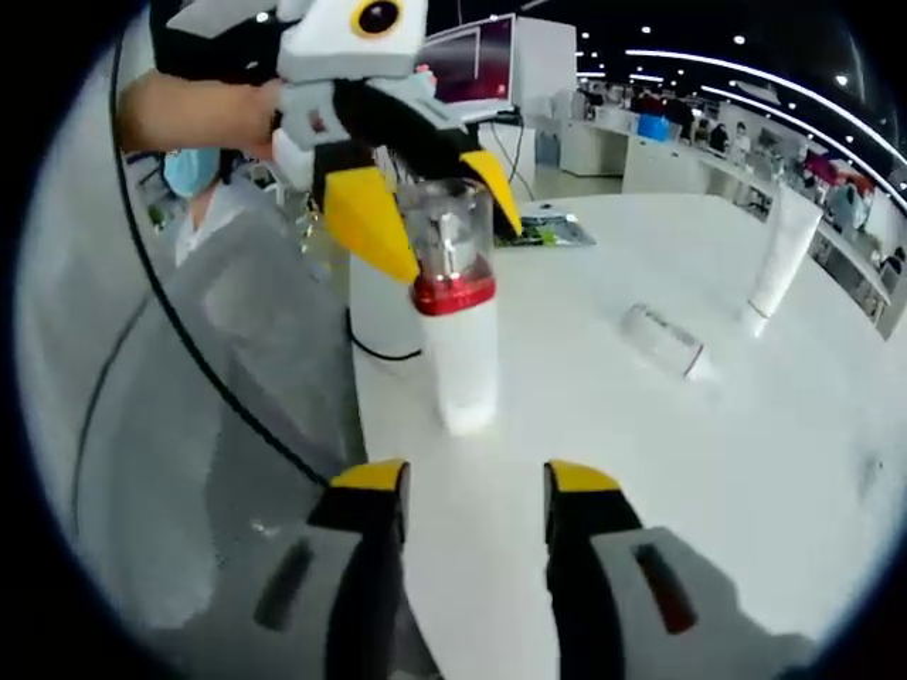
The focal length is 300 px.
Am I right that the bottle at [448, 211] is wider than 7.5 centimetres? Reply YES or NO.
NO.
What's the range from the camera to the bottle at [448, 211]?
Roughly 10.6 centimetres.
